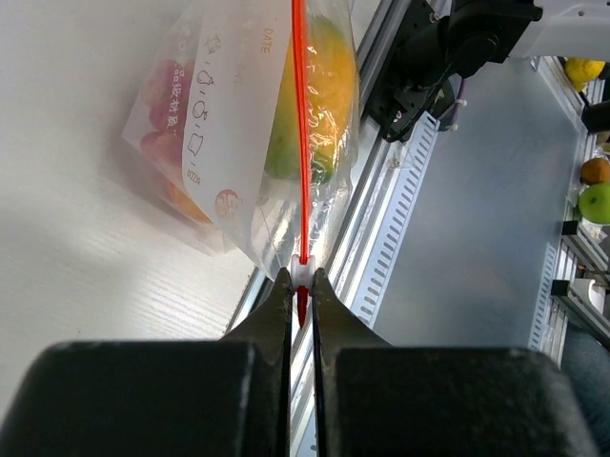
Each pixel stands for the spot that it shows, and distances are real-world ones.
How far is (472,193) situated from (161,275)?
429mm

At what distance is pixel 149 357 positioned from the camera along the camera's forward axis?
34 mm

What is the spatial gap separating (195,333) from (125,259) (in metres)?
0.079

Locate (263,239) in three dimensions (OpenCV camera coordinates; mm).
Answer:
(-20, 4, 165)

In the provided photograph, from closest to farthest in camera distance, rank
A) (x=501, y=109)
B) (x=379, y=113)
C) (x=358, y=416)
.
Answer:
(x=358, y=416)
(x=379, y=113)
(x=501, y=109)

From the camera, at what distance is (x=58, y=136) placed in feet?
0.827

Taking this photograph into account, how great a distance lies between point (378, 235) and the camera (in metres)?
0.415

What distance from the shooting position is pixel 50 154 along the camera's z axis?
0.249 meters

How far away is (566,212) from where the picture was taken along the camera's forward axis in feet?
2.295

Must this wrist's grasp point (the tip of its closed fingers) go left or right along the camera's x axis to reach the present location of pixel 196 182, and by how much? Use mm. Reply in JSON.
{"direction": "left", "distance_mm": 53}

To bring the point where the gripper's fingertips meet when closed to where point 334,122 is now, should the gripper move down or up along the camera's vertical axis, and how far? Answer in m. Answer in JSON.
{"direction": "up", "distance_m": 0.073}

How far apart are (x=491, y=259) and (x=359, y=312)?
0.264 meters

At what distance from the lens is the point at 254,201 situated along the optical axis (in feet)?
0.535

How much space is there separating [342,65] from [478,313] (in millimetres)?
437

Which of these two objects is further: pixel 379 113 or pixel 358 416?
pixel 379 113

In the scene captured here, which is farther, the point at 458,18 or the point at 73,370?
the point at 458,18

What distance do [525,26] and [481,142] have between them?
226mm

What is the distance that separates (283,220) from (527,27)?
1.095ft

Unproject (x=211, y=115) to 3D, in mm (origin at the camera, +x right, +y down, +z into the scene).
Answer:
(-46, -55, 176)

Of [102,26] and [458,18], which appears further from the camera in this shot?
[458,18]

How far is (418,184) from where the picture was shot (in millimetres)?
460

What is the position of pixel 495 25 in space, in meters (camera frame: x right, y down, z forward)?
(0.173, -0.191, 0.341)

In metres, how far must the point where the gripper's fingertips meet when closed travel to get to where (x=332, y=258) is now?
0.230

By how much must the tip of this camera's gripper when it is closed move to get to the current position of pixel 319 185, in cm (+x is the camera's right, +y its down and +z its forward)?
(0.7, -4.0, 2.9)

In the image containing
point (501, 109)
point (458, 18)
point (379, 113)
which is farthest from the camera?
point (501, 109)

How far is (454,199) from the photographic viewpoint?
0.499 metres

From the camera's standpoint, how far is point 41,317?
24.1 cm
